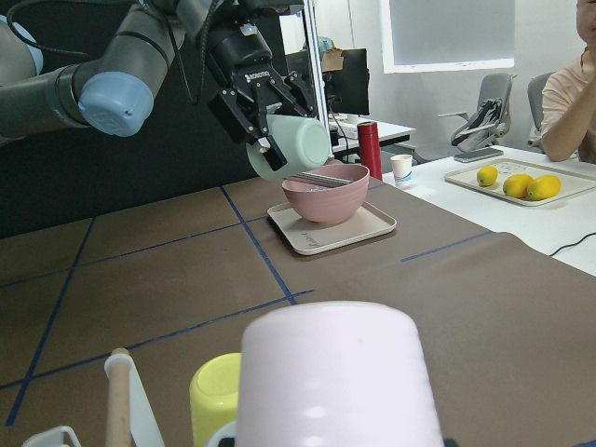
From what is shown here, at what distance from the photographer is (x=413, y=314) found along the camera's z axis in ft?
1.980

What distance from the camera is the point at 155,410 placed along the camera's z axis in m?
0.511

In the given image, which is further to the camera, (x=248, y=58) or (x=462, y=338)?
(x=462, y=338)

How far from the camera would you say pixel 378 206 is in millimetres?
1014

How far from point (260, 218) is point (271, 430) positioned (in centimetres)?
97.9

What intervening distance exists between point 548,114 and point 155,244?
1.350 meters

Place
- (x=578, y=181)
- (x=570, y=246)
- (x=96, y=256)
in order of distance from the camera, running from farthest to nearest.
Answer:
(x=578, y=181), (x=96, y=256), (x=570, y=246)

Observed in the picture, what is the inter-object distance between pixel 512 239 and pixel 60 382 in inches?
29.35

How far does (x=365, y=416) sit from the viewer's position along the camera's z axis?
0.098m

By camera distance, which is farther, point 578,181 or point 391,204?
point 578,181

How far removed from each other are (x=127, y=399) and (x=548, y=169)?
1426mm

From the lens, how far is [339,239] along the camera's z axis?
86.9 cm

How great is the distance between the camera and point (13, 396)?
1.896ft

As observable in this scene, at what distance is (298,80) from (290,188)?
1.432 feet

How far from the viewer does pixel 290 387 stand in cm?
10.4

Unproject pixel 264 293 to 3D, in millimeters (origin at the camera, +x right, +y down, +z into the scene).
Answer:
(-59, 120, 722)

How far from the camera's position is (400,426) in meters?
0.097

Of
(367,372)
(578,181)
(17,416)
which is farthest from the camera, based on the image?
(578,181)

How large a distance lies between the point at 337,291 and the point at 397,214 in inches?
12.84

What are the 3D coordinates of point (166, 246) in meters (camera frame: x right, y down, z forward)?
(-0.309, 0.056, 1.001)

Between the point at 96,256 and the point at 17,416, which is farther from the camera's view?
the point at 96,256

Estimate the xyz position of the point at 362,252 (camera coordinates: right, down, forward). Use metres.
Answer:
(0.119, 0.058, 0.806)

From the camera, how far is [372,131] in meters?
1.335
